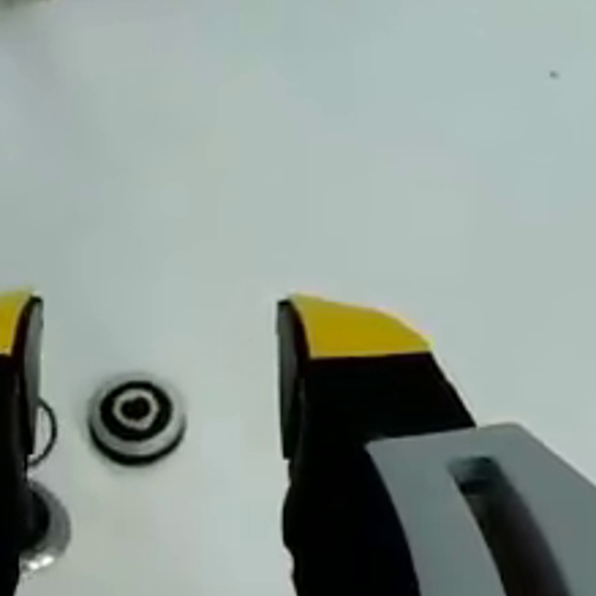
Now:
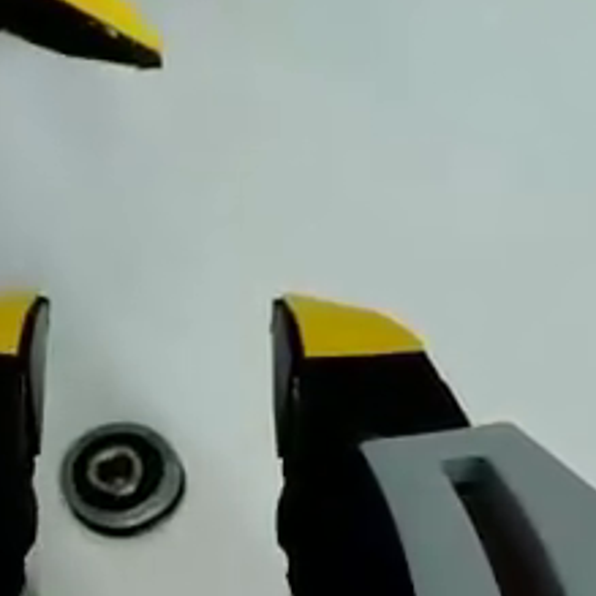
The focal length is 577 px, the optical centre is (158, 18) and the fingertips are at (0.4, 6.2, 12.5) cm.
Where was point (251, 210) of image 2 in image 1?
[232, 207]
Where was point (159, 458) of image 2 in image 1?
[169, 403]
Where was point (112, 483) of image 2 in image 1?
[133, 418]
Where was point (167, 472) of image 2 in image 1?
[175, 414]
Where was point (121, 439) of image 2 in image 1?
[139, 385]
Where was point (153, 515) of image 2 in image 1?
[168, 446]
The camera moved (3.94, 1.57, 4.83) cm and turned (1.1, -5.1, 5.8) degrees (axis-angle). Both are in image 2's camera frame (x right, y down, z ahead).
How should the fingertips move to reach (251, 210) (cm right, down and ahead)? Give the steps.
Same point in image 1: (232, 207)
Lens distortion: small
Corrected for the turn = (232, 207) rotated by (-1.1, 5.1, -5.8) degrees = (305, 211)
Disparity in x = 305 - 251 = 54 px
Pixels from centre = 305 - 158 = 147 px
Depth = (focal length * move right - pixels from centre * move ahead) / disparity = (577 * 3.94 - 147 * 4.83) / 54 = (2273.38 - 710.01) / 54 = 1563.37 / 54 = 29.0 cm
Right of the camera: about 4.9 cm
Down from the camera: about 10.1 cm
From the fingertips = (right, down, depth) - fingertips = (4.9, 10.1, 29.0) - (0.4, 6.2, 12.5) = (4.5, 3.9, 16.5) cm
Between the fingers? no
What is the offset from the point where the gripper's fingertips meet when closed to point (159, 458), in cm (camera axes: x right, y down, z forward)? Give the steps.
Same point in image 1: (169, 403)
Lens distortion: too large to triangulate
Depth by eye: about 15.2 cm
Right of the camera: about 0.0 cm
Down from the camera: about 14.7 cm
From the fingertips = (right, down, depth) - fingertips = (0.0, 14.7, 15.2) - (0.4, 6.2, 12.5) = (-0.4, 8.5, 2.7) cm
Between the fingers? no
